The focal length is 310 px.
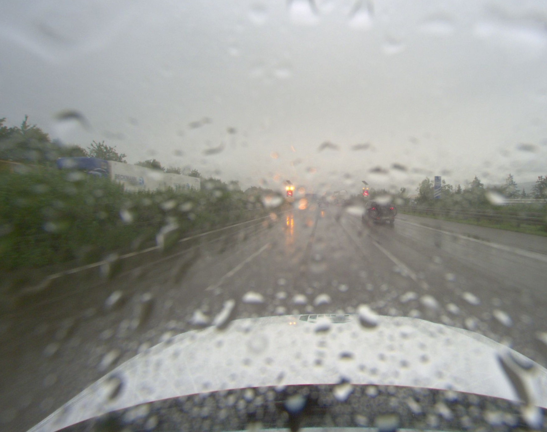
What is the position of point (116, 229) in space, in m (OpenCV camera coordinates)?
(-4.85, 0.38, 10.67)

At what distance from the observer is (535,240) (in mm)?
9920

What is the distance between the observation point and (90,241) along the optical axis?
9.53m

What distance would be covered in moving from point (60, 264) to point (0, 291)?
2086 millimetres

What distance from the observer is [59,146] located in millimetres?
39157

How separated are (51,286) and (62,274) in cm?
101

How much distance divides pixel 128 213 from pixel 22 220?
363 cm

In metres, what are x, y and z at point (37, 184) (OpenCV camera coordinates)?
(-5.67, -0.80, 8.48)

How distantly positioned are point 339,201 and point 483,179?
125 feet

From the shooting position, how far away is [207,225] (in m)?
17.7

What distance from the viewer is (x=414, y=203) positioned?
1124 inches

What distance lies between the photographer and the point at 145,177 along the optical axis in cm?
2886

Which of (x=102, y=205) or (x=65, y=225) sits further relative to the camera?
(x=102, y=205)

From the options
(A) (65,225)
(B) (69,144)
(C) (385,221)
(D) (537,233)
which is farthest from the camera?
(B) (69,144)

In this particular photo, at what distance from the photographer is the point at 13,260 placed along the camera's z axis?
299 inches

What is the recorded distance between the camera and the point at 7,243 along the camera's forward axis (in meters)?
7.44

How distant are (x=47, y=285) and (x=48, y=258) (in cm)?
64

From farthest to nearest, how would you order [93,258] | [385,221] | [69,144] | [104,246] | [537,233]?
[69,144]
[385,221]
[537,233]
[104,246]
[93,258]

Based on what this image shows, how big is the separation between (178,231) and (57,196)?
5985 mm

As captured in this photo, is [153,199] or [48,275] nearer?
[48,275]

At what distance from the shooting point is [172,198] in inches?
553

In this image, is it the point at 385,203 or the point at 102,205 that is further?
the point at 385,203

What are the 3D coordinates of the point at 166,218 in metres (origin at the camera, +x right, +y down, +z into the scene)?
(-4.34, 0.04, 13.72)
